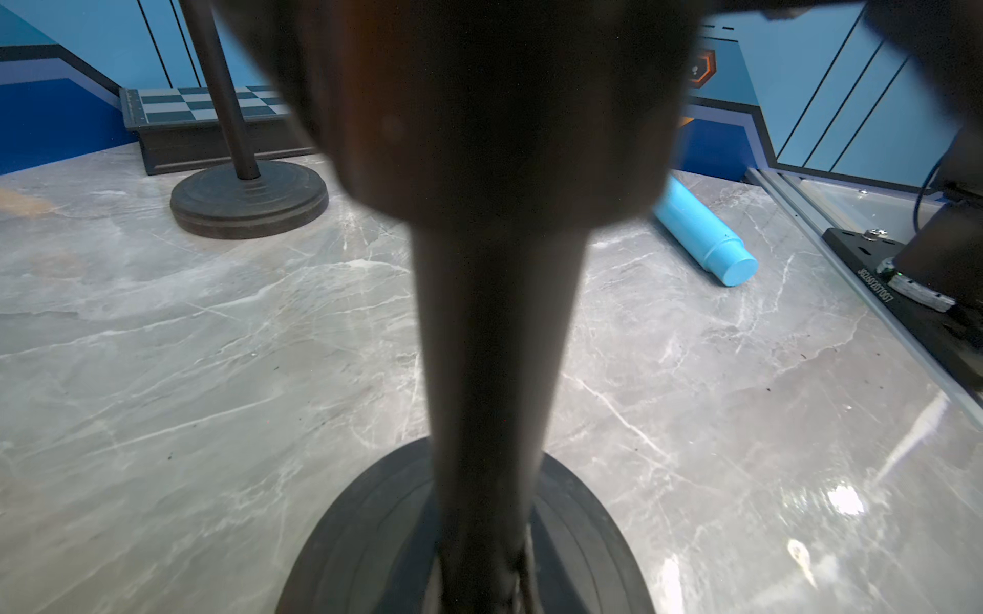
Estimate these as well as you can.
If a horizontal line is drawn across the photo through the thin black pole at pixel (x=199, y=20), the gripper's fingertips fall below it.
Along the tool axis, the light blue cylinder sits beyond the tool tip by 218 mm.
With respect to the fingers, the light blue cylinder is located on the right.
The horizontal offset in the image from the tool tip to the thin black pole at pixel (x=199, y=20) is 181 mm left.
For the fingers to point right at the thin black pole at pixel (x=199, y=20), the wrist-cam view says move up.
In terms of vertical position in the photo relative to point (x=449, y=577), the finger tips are further up.
